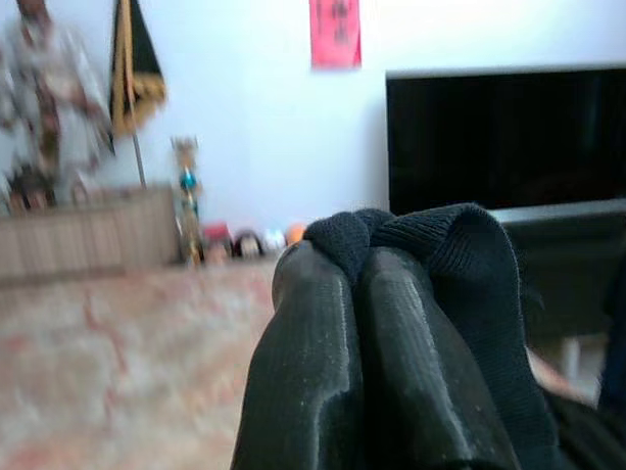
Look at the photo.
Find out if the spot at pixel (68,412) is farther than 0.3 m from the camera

yes

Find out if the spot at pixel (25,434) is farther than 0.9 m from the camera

no

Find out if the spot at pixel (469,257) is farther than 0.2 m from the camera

no

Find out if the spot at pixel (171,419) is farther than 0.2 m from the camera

yes

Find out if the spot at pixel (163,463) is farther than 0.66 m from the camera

no

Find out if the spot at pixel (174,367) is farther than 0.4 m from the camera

yes

